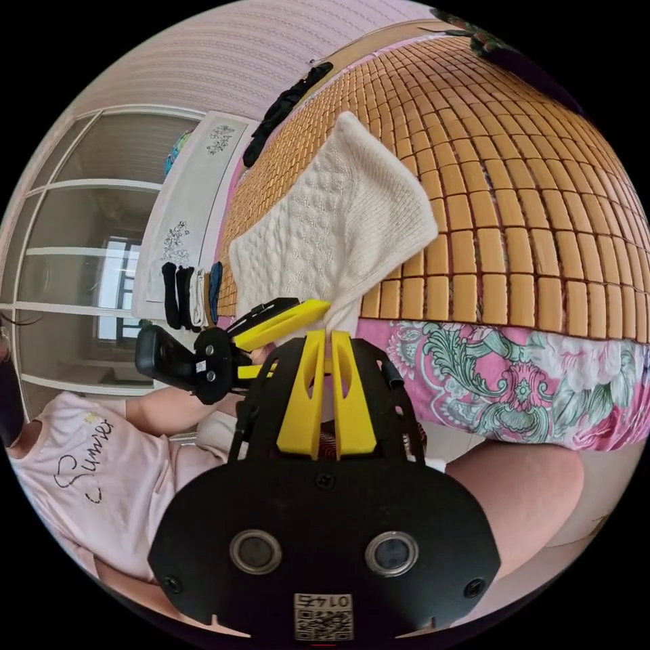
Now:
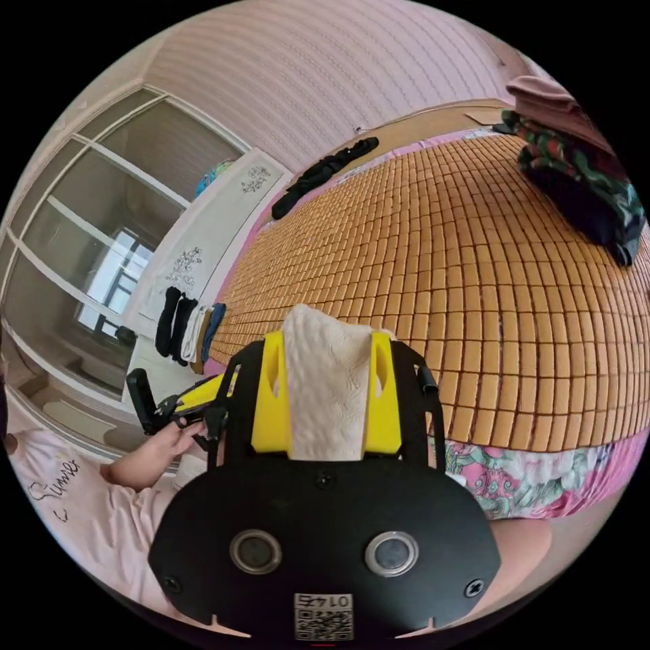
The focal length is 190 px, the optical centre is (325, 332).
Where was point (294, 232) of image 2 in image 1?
[265, 169]
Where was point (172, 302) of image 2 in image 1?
[170, 277]
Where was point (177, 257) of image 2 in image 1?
[165, 237]
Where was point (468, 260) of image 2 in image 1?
[432, 123]
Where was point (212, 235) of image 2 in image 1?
[192, 205]
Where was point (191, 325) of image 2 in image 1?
[194, 291]
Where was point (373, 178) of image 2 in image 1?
[329, 93]
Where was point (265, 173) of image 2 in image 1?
[228, 130]
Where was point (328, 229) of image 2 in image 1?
[294, 151]
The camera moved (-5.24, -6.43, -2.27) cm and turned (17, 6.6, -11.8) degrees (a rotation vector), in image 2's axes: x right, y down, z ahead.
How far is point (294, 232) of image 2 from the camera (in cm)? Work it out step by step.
In image 1: (265, 169)
Lens distortion: too large to triangulate
Depth ≈ 65.4 cm
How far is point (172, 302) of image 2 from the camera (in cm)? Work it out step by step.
In image 1: (170, 277)
Lens distortion: too large to triangulate
Depth ≈ 66.5 cm
